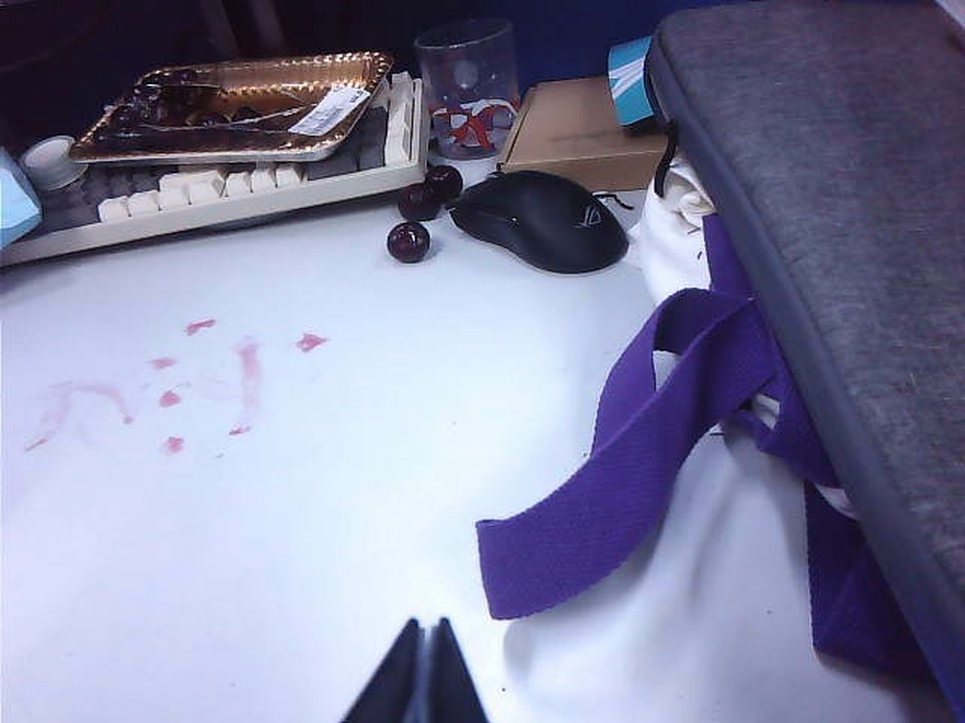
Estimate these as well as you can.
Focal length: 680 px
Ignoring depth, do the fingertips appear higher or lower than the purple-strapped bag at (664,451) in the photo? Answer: lower
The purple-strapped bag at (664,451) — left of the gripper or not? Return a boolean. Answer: false
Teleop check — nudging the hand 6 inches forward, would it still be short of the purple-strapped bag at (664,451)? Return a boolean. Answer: false
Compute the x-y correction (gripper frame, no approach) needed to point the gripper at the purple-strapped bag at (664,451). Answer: right: 2.4 inches and down: 2.2 inches
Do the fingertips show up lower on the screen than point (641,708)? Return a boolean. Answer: false
